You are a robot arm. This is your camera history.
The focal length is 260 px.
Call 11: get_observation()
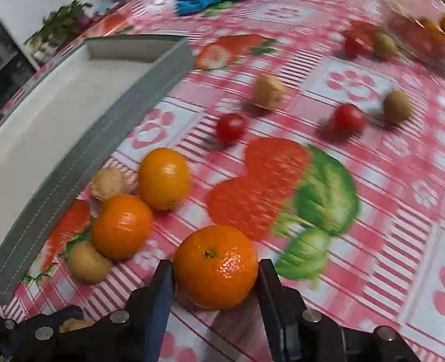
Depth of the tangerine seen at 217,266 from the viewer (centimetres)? 10.0 cm.
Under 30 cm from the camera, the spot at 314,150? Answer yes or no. Yes.
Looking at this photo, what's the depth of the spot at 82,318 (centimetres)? 12.6 cm.
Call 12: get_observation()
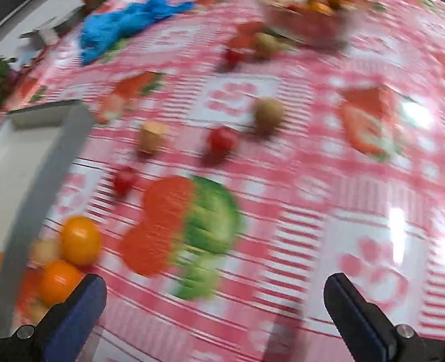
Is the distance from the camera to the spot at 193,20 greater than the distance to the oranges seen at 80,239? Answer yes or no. Yes.
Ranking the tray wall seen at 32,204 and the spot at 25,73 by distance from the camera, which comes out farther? The spot at 25,73.
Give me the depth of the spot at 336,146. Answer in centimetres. 17.1 cm.
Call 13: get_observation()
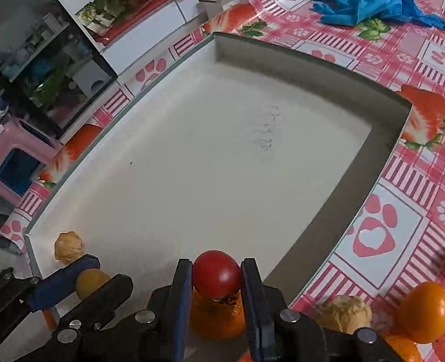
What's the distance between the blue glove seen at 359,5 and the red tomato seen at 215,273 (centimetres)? 34.2 cm.
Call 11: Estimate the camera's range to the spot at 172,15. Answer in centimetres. 35.8 cm.
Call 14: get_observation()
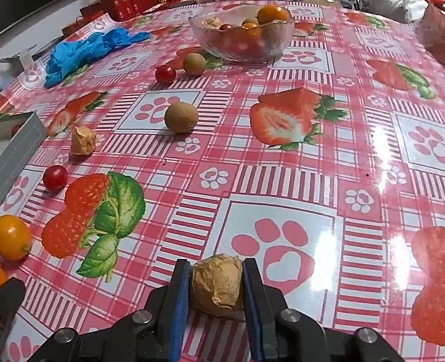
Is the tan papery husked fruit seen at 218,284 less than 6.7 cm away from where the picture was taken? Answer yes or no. No.
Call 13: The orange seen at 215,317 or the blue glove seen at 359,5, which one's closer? The orange.
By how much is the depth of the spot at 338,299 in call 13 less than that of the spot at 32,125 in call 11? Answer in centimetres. 14.8 cm.
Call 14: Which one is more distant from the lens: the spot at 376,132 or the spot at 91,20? The spot at 91,20.
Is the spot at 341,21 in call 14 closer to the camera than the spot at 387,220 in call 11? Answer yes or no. No.
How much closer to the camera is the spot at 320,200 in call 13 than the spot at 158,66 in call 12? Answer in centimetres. 11.4 cm.
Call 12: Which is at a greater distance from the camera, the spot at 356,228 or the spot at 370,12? The spot at 370,12.
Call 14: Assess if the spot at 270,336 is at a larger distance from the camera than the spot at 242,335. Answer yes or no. No.
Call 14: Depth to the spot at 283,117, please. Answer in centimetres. 20.3 cm.
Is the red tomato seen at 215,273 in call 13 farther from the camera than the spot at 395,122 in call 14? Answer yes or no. No.
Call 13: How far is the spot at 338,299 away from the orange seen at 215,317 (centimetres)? 6.8 cm.
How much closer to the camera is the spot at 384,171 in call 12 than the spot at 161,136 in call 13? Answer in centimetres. 8.6 cm.
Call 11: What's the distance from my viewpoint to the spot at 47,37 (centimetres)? 117.5 cm.
